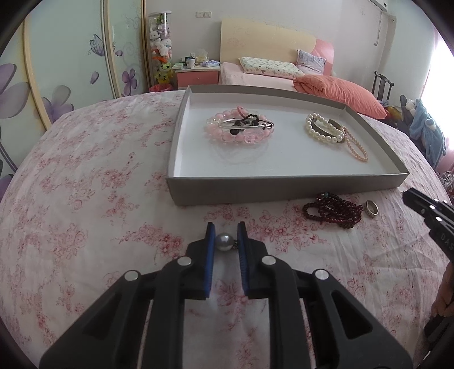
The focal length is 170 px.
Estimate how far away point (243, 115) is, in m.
0.230
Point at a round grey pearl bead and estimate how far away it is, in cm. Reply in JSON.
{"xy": [224, 241], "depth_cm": 11.7}
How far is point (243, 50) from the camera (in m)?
1.560
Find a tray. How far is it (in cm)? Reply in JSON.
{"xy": [290, 165], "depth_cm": 18.4}
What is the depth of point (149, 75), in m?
1.680
